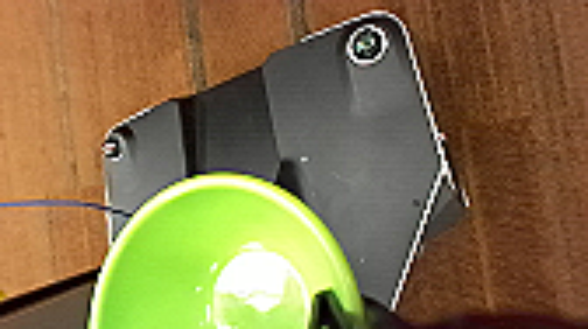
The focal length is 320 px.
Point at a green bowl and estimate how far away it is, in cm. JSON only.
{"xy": [222, 264], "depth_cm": 17.1}
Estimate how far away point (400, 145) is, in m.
0.426
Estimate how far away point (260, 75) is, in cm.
55.6
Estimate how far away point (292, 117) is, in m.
0.493
